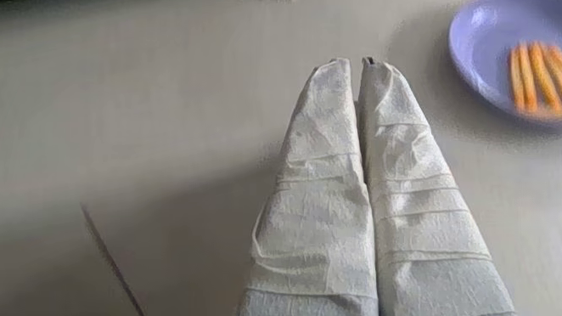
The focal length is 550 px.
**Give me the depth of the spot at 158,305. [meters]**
0.41m.

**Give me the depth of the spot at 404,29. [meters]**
0.57m.

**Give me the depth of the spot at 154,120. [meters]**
0.51m.

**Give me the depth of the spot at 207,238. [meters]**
0.44m.

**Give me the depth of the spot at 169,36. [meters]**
0.57m.

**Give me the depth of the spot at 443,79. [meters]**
0.53m.

